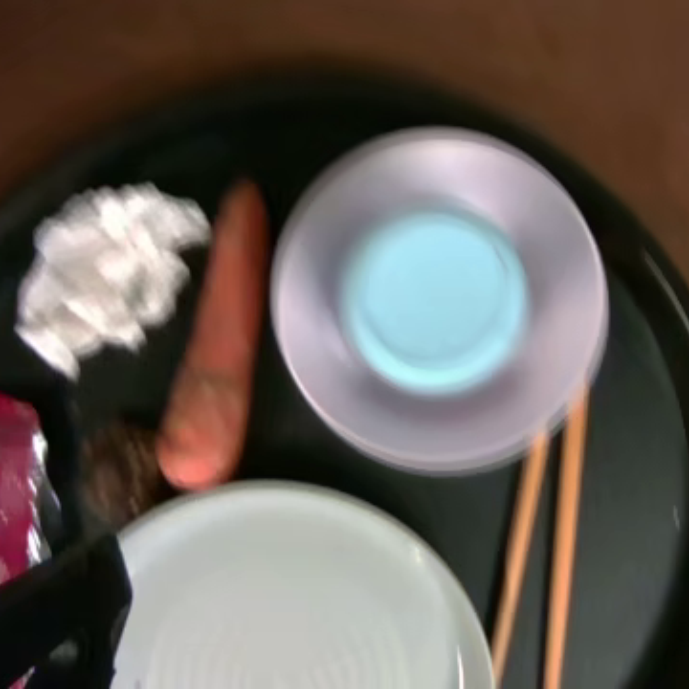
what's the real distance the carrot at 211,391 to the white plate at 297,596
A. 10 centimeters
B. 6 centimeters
A. 10 centimeters
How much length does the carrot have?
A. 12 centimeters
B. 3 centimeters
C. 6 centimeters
A. 12 centimeters
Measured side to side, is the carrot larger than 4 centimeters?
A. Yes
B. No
B. No
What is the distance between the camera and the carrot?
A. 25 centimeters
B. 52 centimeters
A. 25 centimeters
